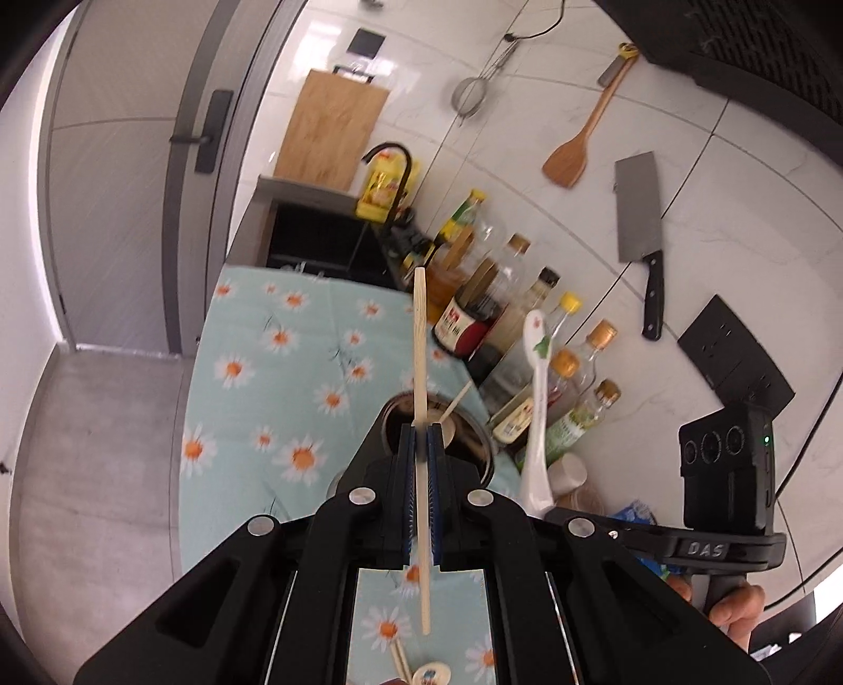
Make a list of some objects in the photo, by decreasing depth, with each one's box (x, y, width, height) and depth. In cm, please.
1. black sink: [266, 203, 135, 86]; 97.2 cm
2. yellow plastic bottle: [356, 150, 63, 73]; 87.8 cm
3. wooden cutting board: [274, 70, 115, 121]; 74.2 cm
4. metal strainer: [450, 40, 69, 79]; 70.4 cm
5. glass bottle: [425, 227, 49, 97]; 63.6 cm
6. glass bottle: [432, 258, 72, 102]; 57.4 cm
7. glass bottle: [466, 267, 93, 118]; 54.0 cm
8. glass bottle: [479, 291, 103, 123]; 52.3 cm
9. wooden spatula: [542, 55, 95, 133]; 49.0 cm
10. glass bottle: [490, 348, 89, 108]; 45.3 cm
11. glass bottle: [568, 319, 49, 77]; 41.5 cm
12. glass bottle: [545, 379, 76, 86]; 39.6 cm
13. cleaver knife: [615, 152, 49, 189]; 36.9 cm
14. white spoon: [519, 310, 36, 208]; 15.2 cm

